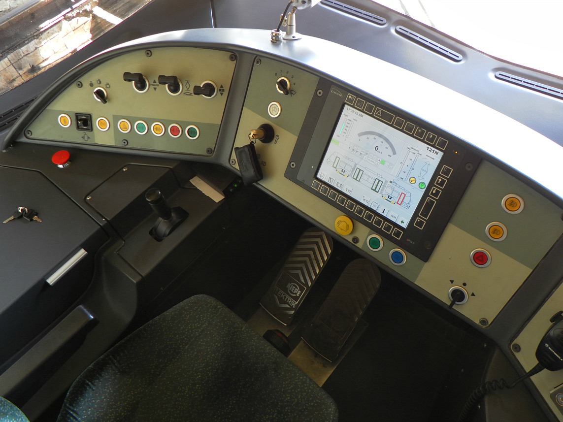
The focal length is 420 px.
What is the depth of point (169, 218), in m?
0.926
